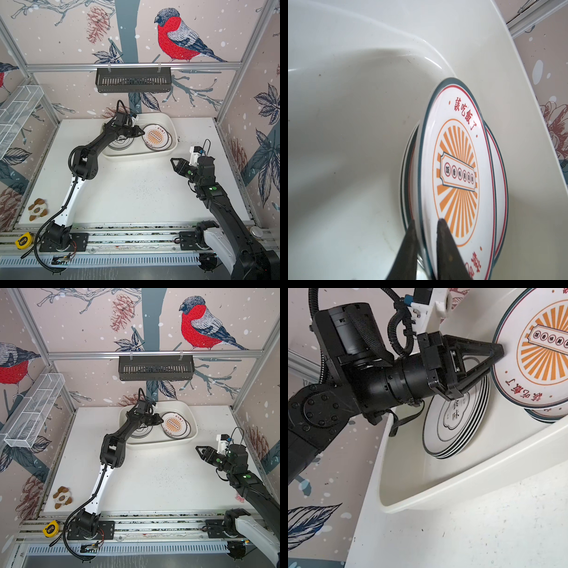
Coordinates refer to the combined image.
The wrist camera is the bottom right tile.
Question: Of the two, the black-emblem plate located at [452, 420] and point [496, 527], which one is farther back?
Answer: the black-emblem plate located at [452, 420]

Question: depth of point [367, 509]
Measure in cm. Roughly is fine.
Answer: 77 centimeters

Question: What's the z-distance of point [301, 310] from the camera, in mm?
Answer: 754 millimeters

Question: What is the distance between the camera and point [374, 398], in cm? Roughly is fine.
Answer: 39 centimeters

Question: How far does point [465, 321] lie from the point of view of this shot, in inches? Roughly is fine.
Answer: 20 inches

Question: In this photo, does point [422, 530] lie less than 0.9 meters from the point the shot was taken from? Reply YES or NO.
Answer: YES

